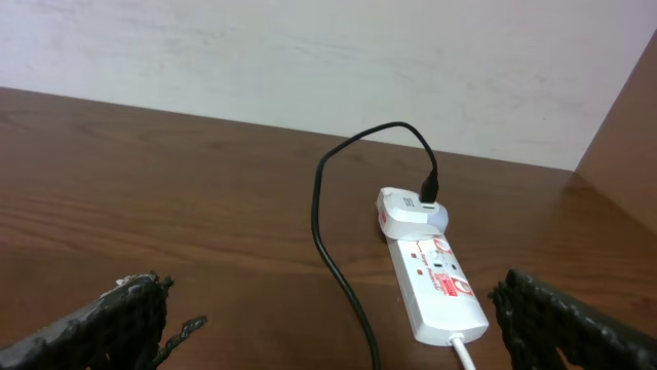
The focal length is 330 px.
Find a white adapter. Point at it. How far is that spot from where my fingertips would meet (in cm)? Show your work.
Where the fingertips would meet: at (324, 305), depth: about 9.5 cm
White adapter: at (414, 220), depth: about 33.7 cm
Ahead = object depth - fingertip depth = 33.7 - 9.5 = 24.2 cm
Right of the fingertips: about 9.0 cm
Down from the fingertips: about 0.3 cm
Distance = sqrt(ahead^2 + right^2 + down^2) = sqrt(24.2^2 + 9.0^2 + 0.3^2) = 25.8 cm
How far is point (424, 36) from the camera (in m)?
0.54
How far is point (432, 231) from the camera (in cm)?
34.7
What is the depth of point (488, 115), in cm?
61.2
